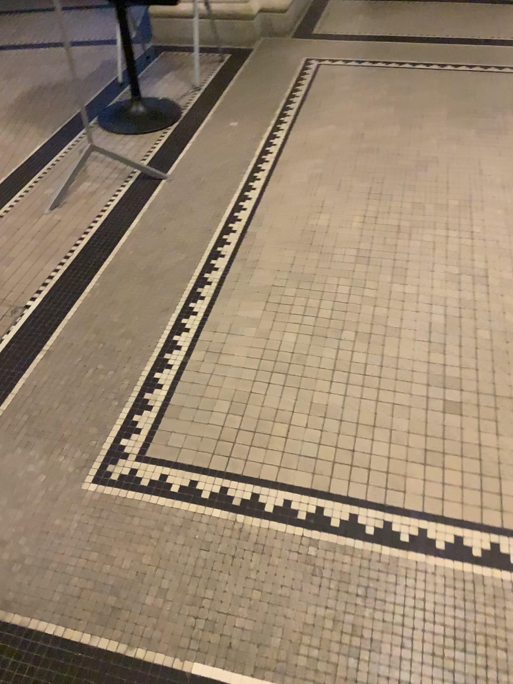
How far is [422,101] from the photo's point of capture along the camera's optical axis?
296 cm

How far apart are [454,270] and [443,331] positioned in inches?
12.6

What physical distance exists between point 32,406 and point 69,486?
299 mm

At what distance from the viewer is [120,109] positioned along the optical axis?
118 inches

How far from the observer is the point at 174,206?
2318mm

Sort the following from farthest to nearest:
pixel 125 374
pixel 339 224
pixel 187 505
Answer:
pixel 339 224, pixel 125 374, pixel 187 505

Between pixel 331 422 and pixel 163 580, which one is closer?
pixel 163 580

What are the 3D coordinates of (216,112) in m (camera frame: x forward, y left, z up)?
(2.96, 0.20, 1.17)

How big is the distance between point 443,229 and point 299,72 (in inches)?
67.3

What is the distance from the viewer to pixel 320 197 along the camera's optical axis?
2312 millimetres

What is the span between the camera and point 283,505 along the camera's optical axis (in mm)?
1342

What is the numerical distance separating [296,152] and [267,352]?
4.22ft

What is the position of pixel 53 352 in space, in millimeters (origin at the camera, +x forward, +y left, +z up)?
(1724, 616, -55)

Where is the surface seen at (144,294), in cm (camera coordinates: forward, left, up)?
(192, 38, 14)

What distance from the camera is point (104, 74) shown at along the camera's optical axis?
3.39 m

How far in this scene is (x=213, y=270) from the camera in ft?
6.56

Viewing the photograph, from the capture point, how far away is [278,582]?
3.96ft

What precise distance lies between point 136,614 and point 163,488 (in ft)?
0.96

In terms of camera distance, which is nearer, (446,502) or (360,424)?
(446,502)

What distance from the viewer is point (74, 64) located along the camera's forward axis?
3.55 m

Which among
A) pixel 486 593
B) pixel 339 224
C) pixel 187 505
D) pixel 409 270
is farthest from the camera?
pixel 339 224

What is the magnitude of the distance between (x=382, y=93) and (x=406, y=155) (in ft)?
2.31
